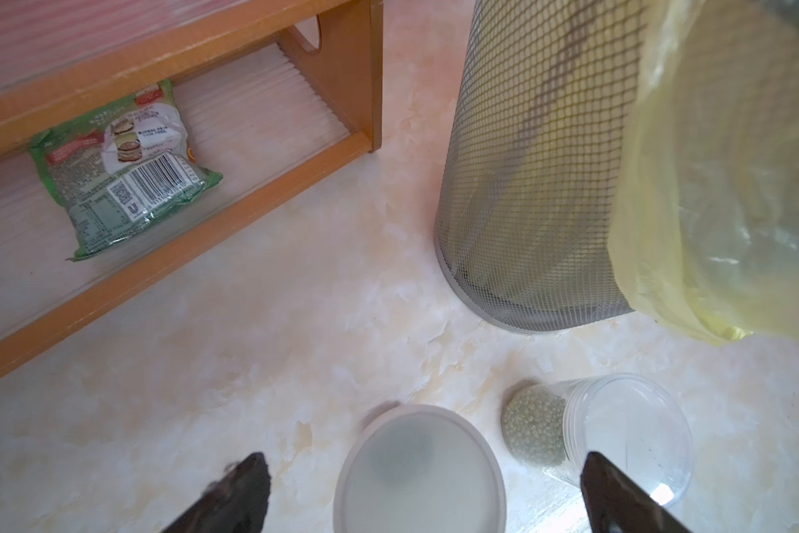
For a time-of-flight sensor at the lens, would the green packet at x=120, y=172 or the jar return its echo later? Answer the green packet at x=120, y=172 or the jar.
The green packet
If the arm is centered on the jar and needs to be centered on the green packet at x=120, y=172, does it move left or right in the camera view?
Left
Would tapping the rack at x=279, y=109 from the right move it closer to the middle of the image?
No
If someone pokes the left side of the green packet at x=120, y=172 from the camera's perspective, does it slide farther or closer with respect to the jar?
Closer
